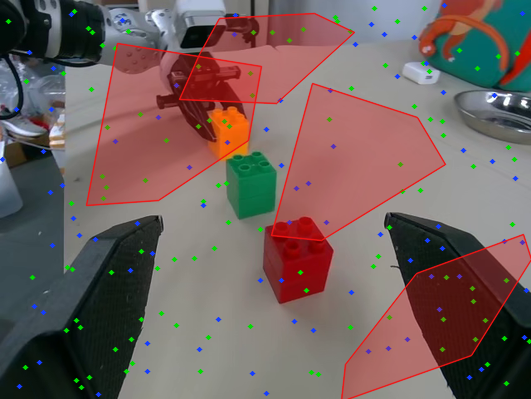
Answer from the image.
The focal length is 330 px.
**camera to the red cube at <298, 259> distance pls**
~7.4 inches

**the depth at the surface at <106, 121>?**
~15.3 inches

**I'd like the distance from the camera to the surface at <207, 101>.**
~14.4 inches

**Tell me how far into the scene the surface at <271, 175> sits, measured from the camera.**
~9.9 inches

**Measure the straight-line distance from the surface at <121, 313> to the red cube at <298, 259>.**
~5.0 inches

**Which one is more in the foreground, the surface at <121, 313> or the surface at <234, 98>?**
the surface at <121, 313>

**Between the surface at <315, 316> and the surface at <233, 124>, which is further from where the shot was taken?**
the surface at <233, 124>

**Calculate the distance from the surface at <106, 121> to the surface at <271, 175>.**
~9.8 inches

